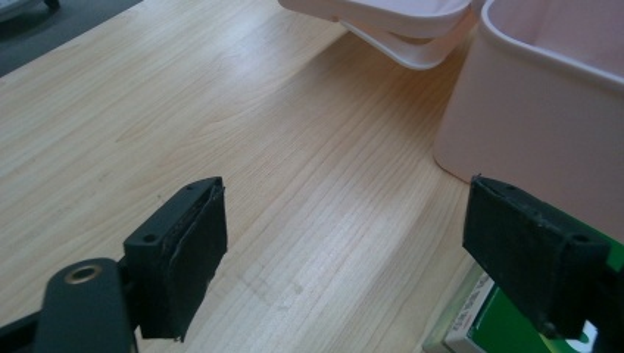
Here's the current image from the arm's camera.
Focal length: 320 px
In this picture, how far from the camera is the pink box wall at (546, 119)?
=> ~18.0 cm
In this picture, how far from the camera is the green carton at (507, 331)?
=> ~13.9 cm
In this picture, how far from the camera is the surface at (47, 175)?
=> ~27.5 cm
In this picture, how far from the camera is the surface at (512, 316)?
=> ~14.2 cm
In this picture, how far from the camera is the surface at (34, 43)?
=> ~37.6 cm
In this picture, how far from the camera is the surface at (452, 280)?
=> ~22.4 cm
